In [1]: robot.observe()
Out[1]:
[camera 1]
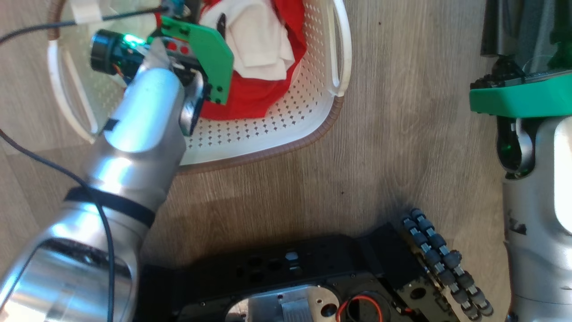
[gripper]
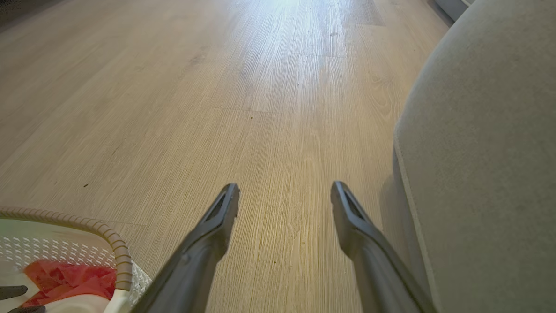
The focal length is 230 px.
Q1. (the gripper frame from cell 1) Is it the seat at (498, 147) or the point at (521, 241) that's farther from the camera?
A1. The seat at (498, 147).

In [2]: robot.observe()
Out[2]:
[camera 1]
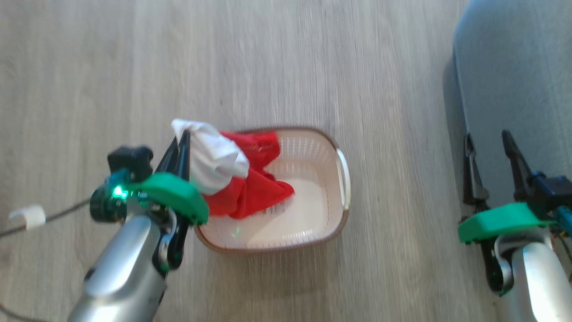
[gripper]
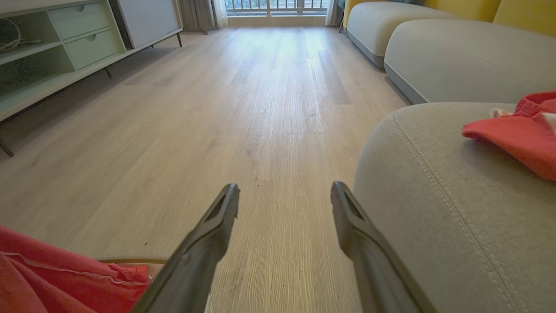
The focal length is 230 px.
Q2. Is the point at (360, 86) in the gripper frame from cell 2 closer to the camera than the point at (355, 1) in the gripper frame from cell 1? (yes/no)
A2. No.

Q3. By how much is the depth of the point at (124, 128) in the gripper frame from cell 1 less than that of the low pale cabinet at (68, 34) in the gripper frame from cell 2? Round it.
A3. 0.64 m.

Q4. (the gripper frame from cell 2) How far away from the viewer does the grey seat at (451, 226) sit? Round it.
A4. 0.24 m.

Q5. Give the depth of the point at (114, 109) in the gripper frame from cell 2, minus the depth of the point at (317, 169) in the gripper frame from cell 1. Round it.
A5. 0.84 m.

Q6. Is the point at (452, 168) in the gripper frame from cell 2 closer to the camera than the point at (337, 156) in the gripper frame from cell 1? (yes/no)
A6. Yes.

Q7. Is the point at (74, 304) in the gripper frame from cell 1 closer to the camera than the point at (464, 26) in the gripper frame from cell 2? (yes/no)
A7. Yes.

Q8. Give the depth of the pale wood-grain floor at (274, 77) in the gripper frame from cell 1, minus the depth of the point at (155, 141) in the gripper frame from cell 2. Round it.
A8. -0.35 m.

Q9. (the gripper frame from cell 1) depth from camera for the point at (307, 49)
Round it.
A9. 0.78 m.

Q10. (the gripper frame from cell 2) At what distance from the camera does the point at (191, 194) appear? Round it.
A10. 0.76 m.

